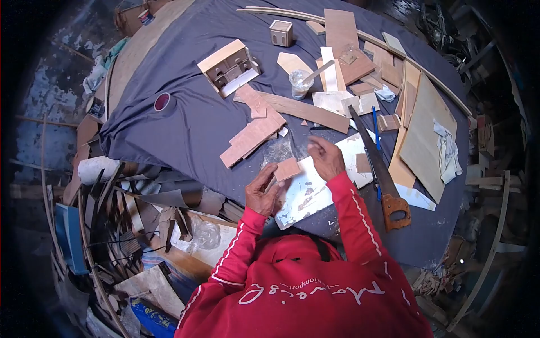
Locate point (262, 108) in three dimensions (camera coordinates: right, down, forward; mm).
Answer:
(-36, -203, 503)

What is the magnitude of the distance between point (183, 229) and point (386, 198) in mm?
1095

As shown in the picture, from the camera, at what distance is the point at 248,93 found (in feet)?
1.70

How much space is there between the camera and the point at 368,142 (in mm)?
470

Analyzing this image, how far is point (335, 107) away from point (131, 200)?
4.414 feet

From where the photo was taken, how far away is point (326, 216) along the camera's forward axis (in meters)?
0.50

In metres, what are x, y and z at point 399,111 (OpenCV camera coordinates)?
(0.445, -0.226, 0.465)

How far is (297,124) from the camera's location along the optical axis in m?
0.52

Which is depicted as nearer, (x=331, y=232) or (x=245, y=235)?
(x=245, y=235)

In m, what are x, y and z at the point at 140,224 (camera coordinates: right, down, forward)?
(-0.913, 0.338, 0.878)

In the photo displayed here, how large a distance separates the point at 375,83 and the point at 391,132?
0.638 feet

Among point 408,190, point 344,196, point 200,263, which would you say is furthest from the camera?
point 200,263

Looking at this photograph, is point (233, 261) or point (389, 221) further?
point (389, 221)

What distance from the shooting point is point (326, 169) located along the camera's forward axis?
0.36 metres

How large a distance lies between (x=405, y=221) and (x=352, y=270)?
35.3 centimetres

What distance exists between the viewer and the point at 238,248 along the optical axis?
0.38 m

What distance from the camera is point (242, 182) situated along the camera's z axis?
524mm

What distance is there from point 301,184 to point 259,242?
0.744 ft

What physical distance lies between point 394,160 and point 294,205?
0.36 metres

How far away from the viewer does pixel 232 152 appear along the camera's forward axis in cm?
50.0

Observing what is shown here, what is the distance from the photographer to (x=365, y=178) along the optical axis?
47.8 cm

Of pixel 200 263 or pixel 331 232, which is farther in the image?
pixel 200 263

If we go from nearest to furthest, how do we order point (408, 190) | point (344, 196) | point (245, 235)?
point (344, 196) → point (245, 235) → point (408, 190)
